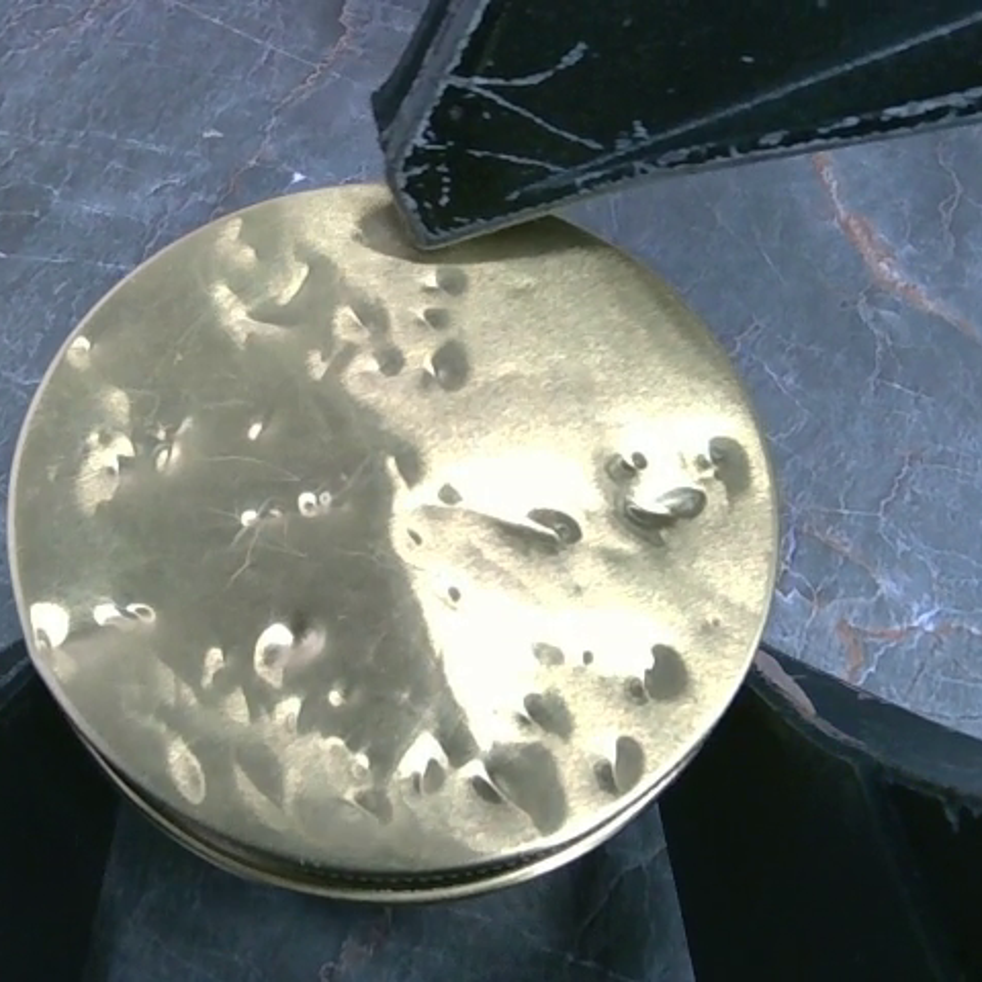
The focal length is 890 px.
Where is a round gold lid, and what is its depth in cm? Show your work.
Location: (395, 506)
Edges: (9, 534), (776, 534)
Apparent size = 776 − 9 = 767 px
Real size ≈ 7.8 cm
Depth = focal length × real size / apparent size = 890 × 7.8 / 767 = 9.1 cm
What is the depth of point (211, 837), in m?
0.08
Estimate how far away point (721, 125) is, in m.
0.09
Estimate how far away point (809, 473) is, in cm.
17.2
